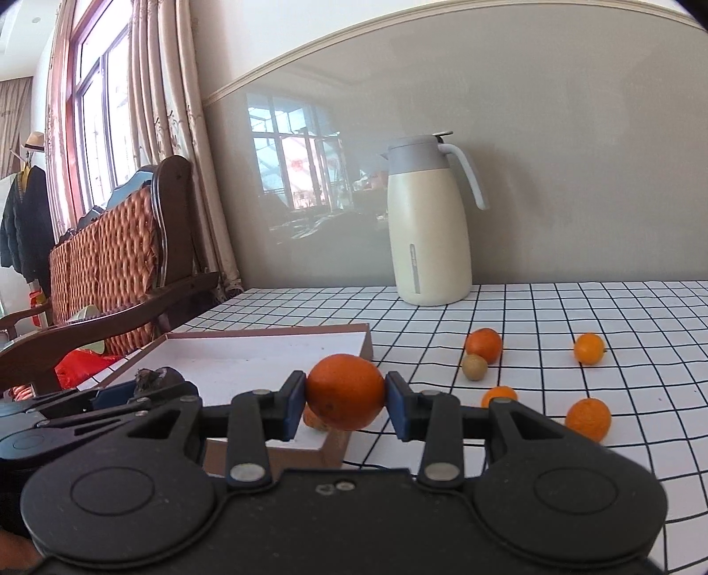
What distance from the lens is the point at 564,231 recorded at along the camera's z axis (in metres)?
0.493

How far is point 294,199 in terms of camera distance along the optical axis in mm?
735

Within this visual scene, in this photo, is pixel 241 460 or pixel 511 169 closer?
pixel 241 460

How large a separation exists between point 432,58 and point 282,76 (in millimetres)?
351

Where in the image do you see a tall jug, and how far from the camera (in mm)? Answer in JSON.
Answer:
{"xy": [427, 221], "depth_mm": 482}

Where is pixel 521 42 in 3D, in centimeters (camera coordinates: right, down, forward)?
(31.7, -47.0, 39.5)

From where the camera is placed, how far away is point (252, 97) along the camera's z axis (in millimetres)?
686

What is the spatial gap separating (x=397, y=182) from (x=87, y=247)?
48.38 inches

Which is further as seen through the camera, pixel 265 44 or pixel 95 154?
pixel 95 154

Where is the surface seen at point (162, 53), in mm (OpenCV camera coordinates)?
(-548, -735, 657)

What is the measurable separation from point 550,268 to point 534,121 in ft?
0.889

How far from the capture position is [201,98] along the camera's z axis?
0.744 m

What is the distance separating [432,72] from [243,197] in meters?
0.552

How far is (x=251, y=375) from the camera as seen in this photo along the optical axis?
40.2 centimetres

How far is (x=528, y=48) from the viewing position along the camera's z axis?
39.5 cm

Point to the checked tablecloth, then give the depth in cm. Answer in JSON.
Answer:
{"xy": [620, 310], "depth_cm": 36.1}

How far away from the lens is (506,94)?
455 millimetres

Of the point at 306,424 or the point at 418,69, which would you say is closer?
the point at 306,424

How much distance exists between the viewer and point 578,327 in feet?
1.171
